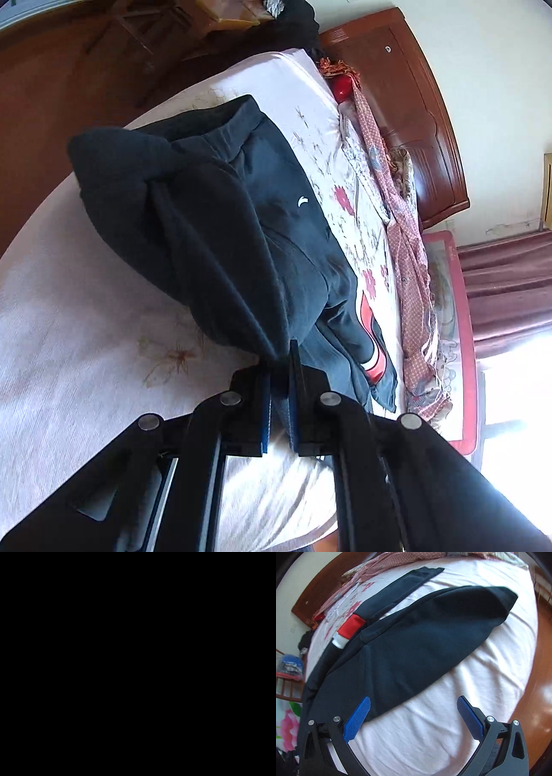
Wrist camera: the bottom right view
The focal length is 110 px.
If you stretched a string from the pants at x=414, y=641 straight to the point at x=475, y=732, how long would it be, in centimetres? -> 14.6 cm
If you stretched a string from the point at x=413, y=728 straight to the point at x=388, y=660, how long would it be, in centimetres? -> 11.2 cm
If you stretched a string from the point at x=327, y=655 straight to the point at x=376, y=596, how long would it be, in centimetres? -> 22.1 cm
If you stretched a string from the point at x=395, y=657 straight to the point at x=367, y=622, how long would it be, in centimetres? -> 13.8 cm
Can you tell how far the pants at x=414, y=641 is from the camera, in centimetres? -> 16.6 cm
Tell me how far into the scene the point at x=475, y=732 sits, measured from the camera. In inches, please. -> 2.5 in
